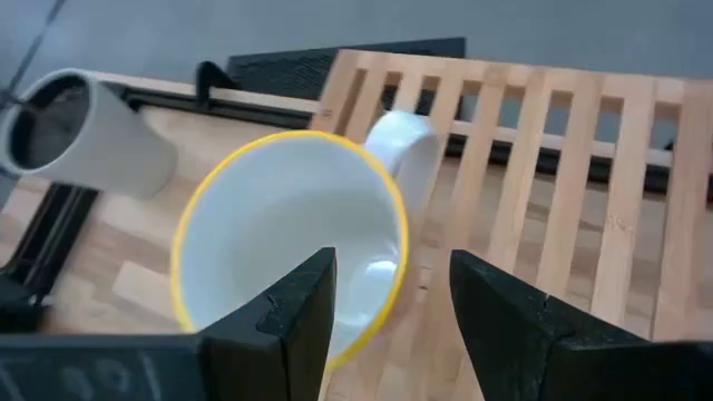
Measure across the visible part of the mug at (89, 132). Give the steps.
Physical size ≈ 12.3 cm
Edge pixels: (80, 185), (99, 82)
Size in pixels = sqrt((99 - 80)^2 + (185 - 82)^2) = 105 px
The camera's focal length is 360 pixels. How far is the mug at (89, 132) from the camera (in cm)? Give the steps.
Distance = focal length * physical size / size in pixels = 360 * 12.3 / 105 = 42.2 cm
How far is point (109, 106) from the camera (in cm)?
41.0
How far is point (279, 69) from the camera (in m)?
0.918
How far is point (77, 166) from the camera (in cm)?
39.5
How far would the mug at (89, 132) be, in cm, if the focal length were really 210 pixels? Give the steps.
Distance = focal length * physical size / size in pixels = 210 * 12.3 / 105 = 24.6 cm
